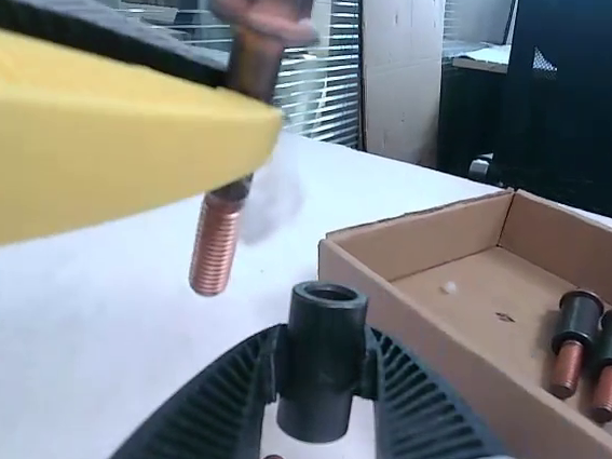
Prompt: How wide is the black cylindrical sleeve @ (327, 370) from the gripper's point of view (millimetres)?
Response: Best guess: 18 mm.

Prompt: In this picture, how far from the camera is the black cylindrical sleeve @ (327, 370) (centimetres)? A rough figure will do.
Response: The camera is 12 cm from the black cylindrical sleeve @ (327, 370).

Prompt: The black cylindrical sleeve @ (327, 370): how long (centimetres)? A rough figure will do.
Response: Roughly 4 cm.

